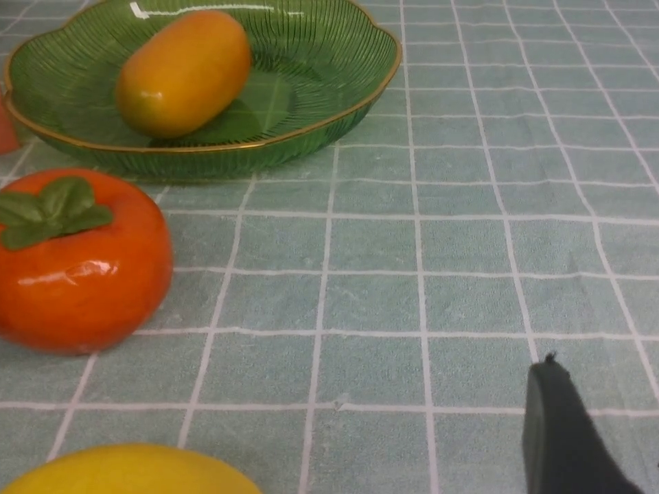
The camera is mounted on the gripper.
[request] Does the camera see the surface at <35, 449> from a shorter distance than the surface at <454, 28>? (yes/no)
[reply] Yes.
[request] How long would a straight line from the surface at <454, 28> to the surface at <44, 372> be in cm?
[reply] About 43.2 centimeters, straight-line.
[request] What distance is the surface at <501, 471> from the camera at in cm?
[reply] 22.9 centimeters, roughly.
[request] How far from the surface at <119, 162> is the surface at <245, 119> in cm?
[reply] 10.7 centimeters
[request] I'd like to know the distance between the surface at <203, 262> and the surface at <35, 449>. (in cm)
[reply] It comes to 11.4 centimeters.
